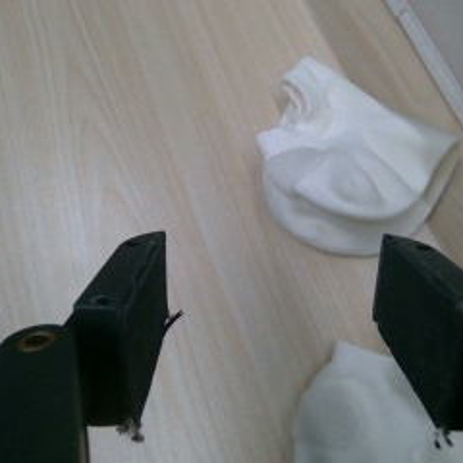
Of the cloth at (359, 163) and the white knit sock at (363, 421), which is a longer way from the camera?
cloth

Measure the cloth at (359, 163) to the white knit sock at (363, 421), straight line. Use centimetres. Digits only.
10.8

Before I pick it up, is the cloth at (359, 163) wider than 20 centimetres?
No.

